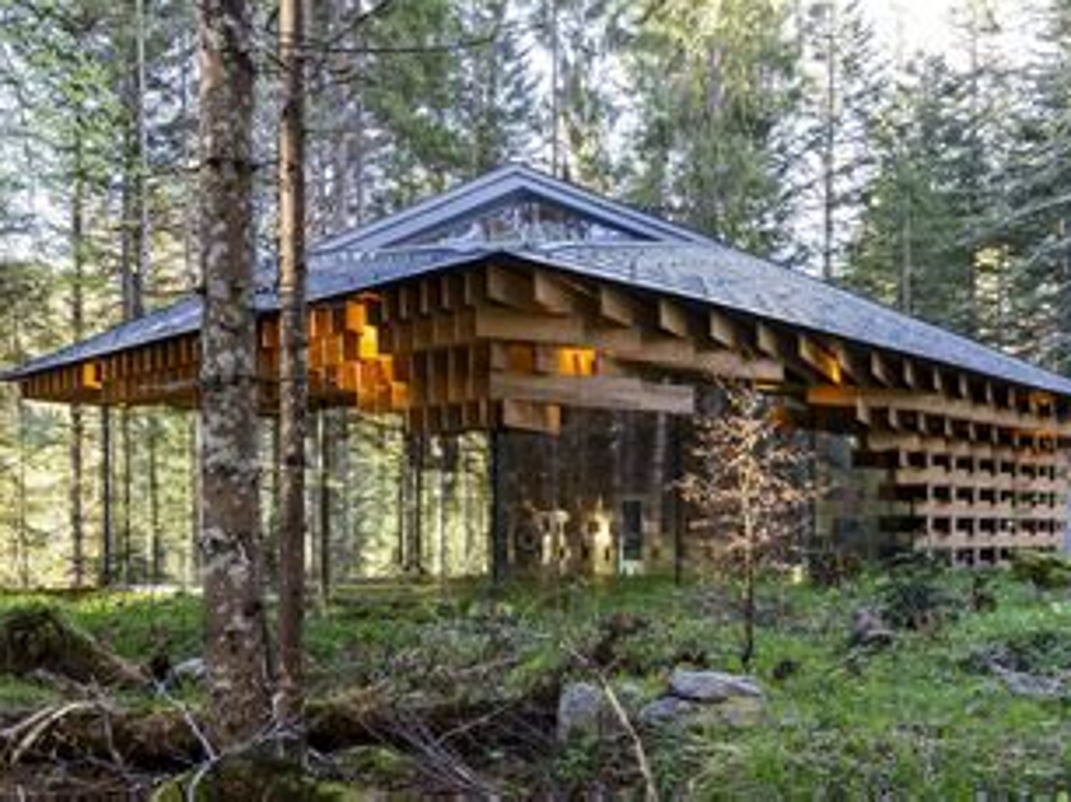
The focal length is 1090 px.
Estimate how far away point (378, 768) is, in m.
4.098
